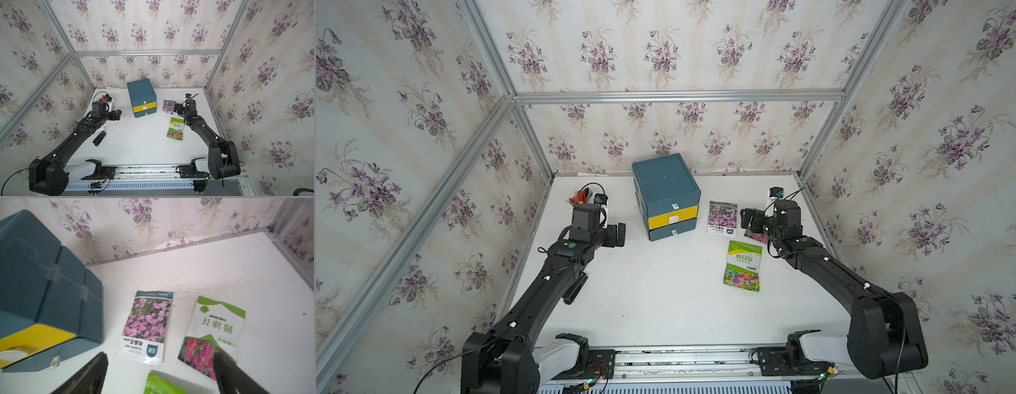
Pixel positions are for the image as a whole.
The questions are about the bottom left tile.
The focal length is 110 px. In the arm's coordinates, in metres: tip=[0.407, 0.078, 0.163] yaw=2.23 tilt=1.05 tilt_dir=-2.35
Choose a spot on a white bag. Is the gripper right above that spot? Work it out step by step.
White bag: pixel (215, 332)
Going straight down, the gripper lands at: (175, 366)
Offset right in the image ≈ 0.090 m
Offset up in the image ≈ 0.058 m
Image right, in the arm's axes = (cos(yaw), sin(yaw)) = (cos(2.23), sin(2.23)) = (-0.612, 0.790)
Image up, in the arm's axes = (-sin(yaw), cos(yaw)) = (-0.790, -0.612)
Move = offset right * image right + offset up * image up = 0.090 * (-0.612, 0.790) + 0.058 * (-0.790, -0.612) = (-0.101, 0.036) m
Goal = tip + move = (0.407, 0.078) + (-0.101, 0.036) = (0.306, 0.114) m
Distance to move = sqrt((-0.101)^2 + 0.036^2) = 0.107 m
Lined up (within 0.02 m)? 0.107 >= 0.02, so no
